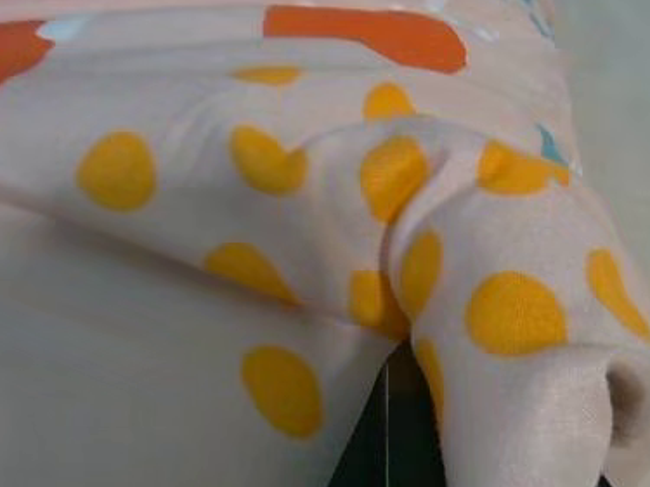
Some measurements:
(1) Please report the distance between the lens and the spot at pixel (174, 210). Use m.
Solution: 0.102 m
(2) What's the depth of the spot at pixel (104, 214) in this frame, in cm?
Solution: 10.3 cm
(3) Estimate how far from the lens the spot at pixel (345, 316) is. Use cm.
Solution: 10.1 cm
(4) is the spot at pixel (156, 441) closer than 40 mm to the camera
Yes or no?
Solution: no
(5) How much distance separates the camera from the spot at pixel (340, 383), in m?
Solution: 0.097 m
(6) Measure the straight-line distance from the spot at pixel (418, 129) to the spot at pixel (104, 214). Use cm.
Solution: 4.6 cm
